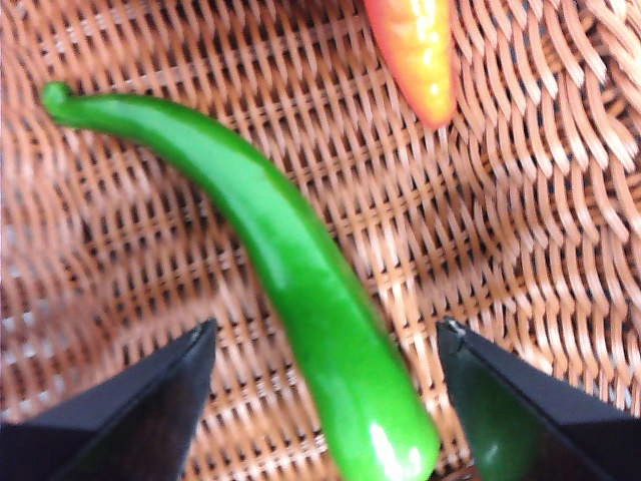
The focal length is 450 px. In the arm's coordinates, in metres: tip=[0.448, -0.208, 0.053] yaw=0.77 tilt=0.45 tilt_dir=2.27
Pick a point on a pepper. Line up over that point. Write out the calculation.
Pepper: at (301, 272)
Where the gripper would land: (327, 333)
Error right in the image ≈ -0.007 m
Error up in the image ≈ 0.018 m
Image right, in the arm's axes = (cos(yaw), sin(yaw)) = (cos(0.77), sin(0.77)) = (0.718, 0.696)
Image up, in the arm's axes = (-sin(yaw), cos(yaw)) = (-0.696, 0.718)
Move = error right × image right + error up × image up = -0.007 × (0.718, 0.696) + 0.018 × (-0.696, 0.718) = (-0.018, 0.008) m
New position = tip + move = (0.448, -0.208) + (-0.018, 0.008) = (0.430, -0.200) m
Distance to move = √((-0.018)² + 0.008²) = 0.01970 m
Lined up to begin with (within 0.02 m)? 0.01970 < 0.02, so yes
